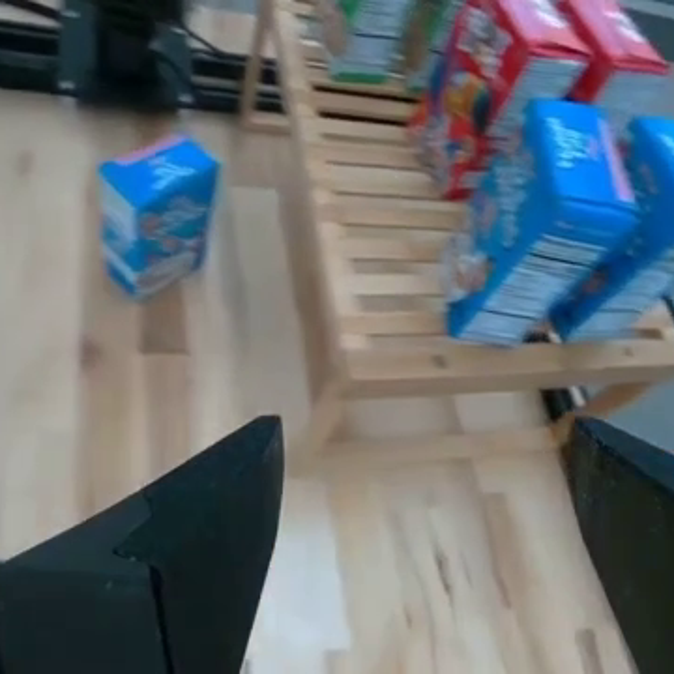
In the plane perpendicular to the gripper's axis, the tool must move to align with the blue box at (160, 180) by 157mm left and 14mm up.
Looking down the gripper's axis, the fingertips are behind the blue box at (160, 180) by 336mm.
